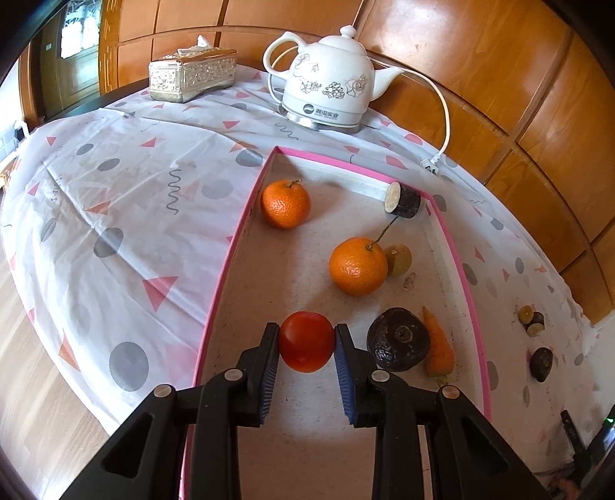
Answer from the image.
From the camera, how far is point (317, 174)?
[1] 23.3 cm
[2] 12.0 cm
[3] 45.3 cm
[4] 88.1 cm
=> 1
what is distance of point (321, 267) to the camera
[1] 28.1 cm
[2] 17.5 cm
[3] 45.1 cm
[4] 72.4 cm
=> 2
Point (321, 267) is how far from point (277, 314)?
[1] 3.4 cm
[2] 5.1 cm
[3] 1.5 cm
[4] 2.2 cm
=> 2
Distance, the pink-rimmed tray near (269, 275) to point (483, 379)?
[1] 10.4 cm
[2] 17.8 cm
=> 2
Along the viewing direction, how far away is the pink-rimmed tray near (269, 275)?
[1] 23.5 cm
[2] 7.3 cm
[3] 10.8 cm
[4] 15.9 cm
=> 4
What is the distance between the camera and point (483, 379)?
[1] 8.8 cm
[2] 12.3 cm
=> 2
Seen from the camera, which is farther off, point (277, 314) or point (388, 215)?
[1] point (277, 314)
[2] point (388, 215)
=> 2
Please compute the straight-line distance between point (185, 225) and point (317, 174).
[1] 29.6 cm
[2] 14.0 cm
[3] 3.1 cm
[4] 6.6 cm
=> 2
